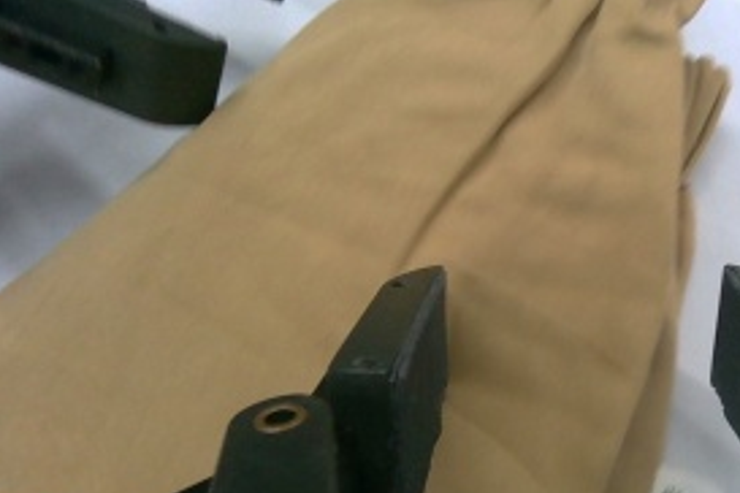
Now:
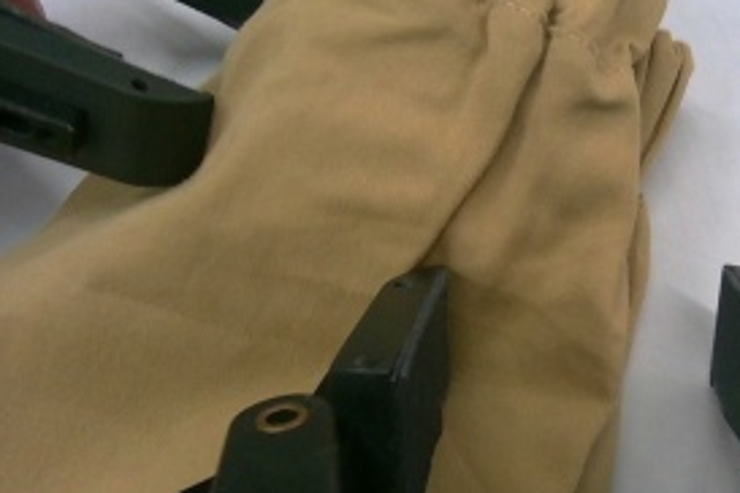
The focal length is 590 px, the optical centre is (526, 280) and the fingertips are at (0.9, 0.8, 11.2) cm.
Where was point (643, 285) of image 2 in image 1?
[686, 276]
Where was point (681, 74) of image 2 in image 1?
[722, 92]
